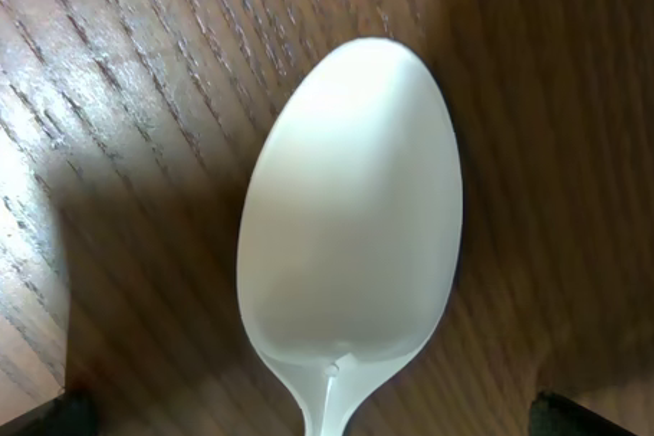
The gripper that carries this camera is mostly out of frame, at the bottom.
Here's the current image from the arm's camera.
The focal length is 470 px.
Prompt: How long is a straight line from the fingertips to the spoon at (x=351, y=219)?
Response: approximately 4.5 cm

